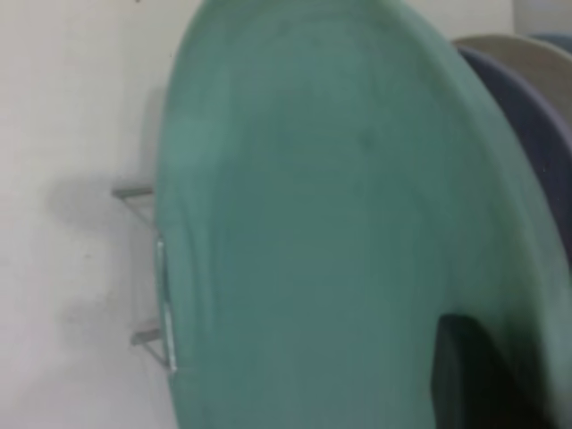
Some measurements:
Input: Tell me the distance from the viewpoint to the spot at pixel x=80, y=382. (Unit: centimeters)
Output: 30.7 centimeters.
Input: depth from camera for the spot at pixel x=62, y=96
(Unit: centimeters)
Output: 29.2 centimeters.
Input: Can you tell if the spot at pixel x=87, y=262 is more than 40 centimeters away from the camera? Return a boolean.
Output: False
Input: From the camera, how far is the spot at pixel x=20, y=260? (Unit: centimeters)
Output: 29.1 centimeters.
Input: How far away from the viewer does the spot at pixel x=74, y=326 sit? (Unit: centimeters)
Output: 30.3 centimeters.
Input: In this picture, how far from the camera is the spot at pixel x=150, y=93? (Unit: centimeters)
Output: 30.9 centimeters.
